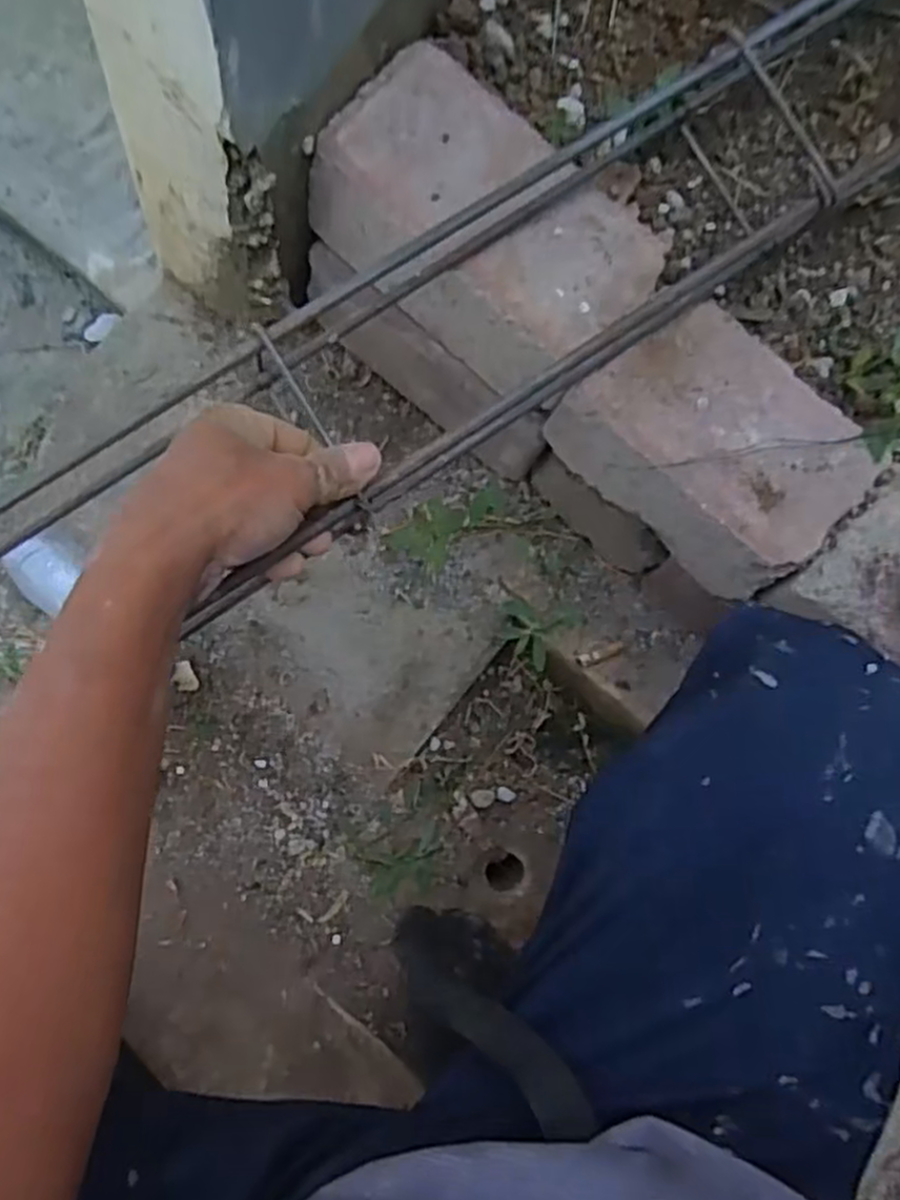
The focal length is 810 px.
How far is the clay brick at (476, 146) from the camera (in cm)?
50.6
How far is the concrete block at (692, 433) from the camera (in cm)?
50.8
